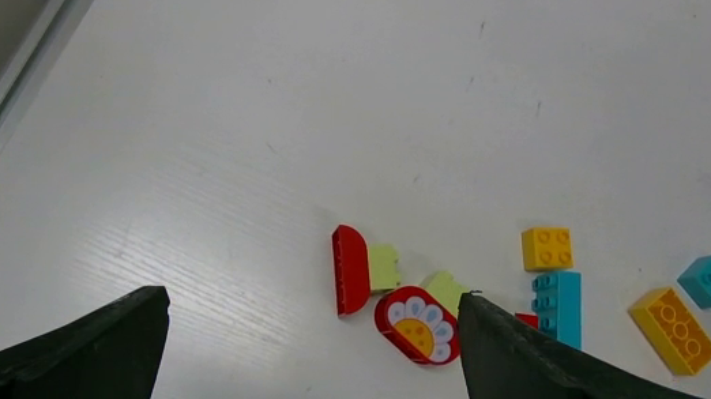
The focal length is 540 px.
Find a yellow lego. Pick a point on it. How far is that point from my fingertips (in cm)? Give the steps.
Where the fingertips would meet: at (309, 303), depth ~ 14.9 cm
Yellow lego: at (659, 312), depth ~ 41.5 cm
Forward = object depth - fingertip depth = 41.5 - 14.9 = 26.6 cm
Right of the fingertips ~ 26.4 cm
Down from the fingertips ~ 3.8 cm
Total distance = sqrt(forward**2 + right**2 + down**2) = sqrt(26.6**2 + 26.4**2 + 3.8**2) = 37.7 cm
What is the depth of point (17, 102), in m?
0.390
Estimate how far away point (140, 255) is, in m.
0.380
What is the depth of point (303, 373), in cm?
38.2
